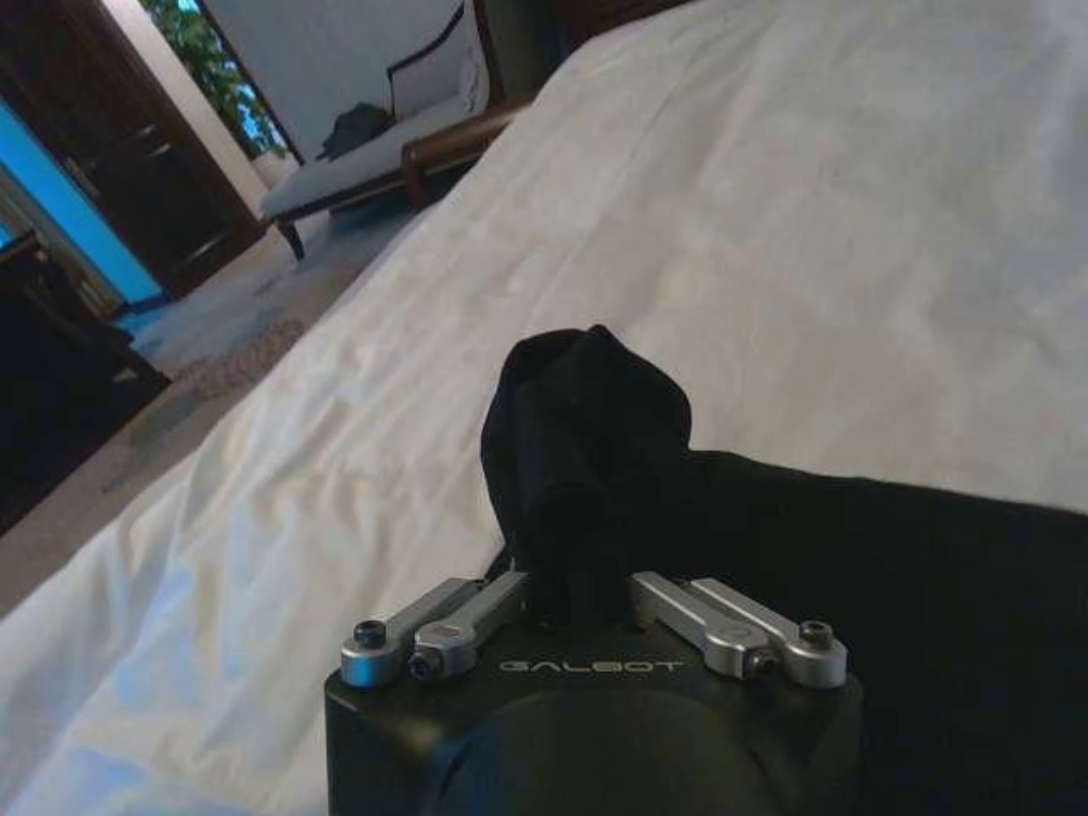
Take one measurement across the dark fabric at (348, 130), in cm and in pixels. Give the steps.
Actual size ≈ 40.7 cm
Edges: (323, 145), (385, 111)
Size in the image = sqrt((385 - 323)^2 + (145 - 111)^2) = 71 px
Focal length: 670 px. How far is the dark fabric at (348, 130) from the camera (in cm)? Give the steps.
Depth = focal length * actual size / size in the image = 670 * 40.7 / 71 = 384.1 cm
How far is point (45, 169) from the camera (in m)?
3.860
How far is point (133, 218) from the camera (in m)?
4.192
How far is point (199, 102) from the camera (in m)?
4.594
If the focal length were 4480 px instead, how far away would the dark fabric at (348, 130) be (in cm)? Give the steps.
Depth = focal length * actual size / size in the image = 4480 * 40.7 / 71 = 2568.1 cm
